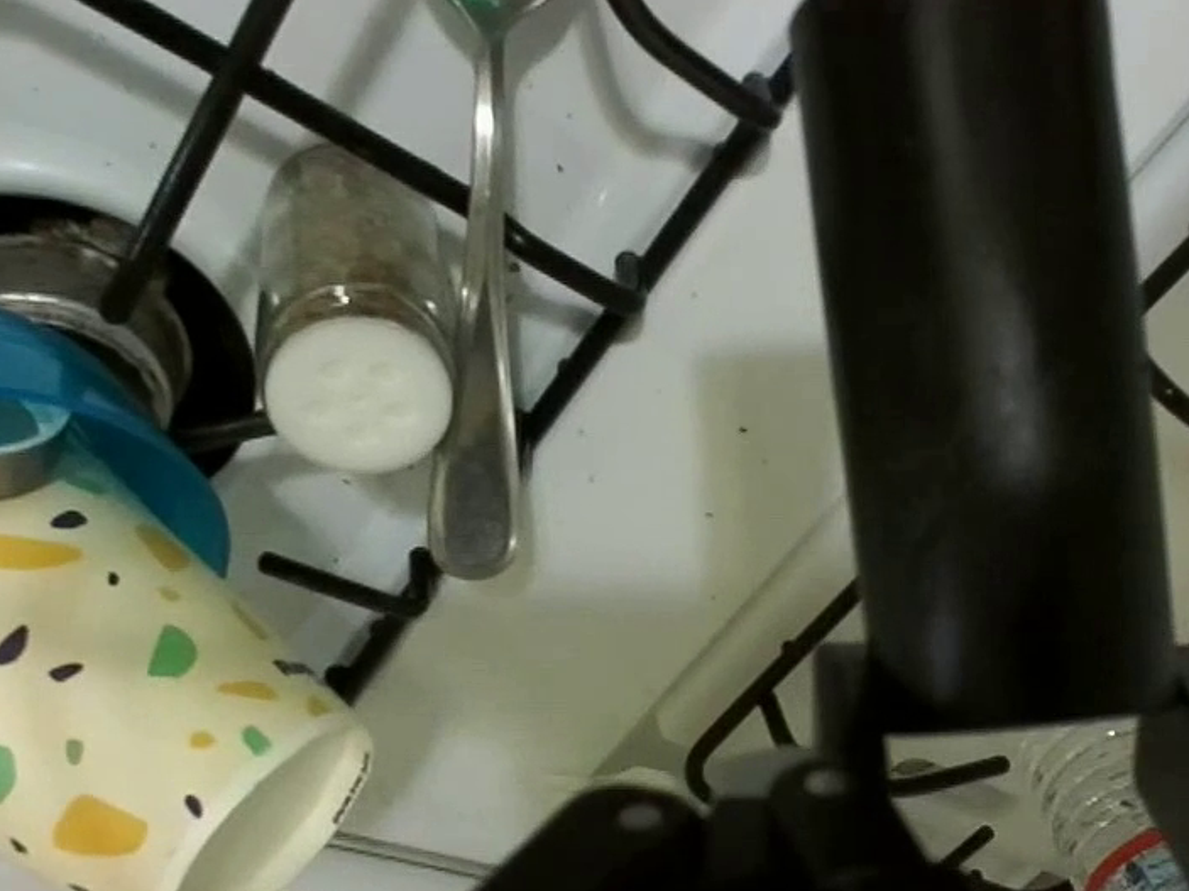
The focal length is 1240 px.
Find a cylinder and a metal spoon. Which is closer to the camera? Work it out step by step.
Cylinder: pixel (953, 78), depth ≈ 14.1 cm
Metal spoon: pixel (479, 459), depth ≈ 30.8 cm
Depths: 14.1 < 30.8
Closer to the camera: cylinder
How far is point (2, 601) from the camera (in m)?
0.238
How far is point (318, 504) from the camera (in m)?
0.377
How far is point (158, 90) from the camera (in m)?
0.299
